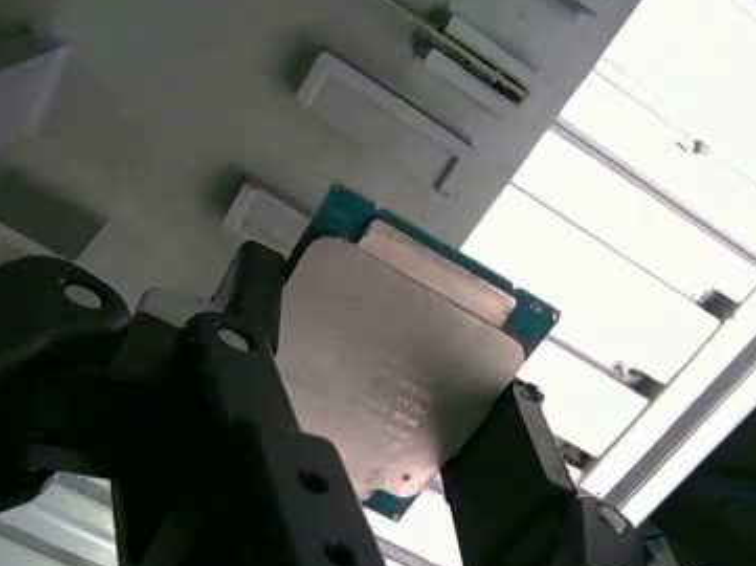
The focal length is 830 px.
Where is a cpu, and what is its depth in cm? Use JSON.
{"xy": [405, 336], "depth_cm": 13.9}
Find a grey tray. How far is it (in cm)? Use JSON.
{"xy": [183, 17], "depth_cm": 25.3}
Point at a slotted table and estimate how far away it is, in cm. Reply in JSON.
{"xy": [750, 145], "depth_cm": 27.6}
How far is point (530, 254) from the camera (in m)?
0.29
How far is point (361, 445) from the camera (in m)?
0.15
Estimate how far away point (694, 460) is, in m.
0.33
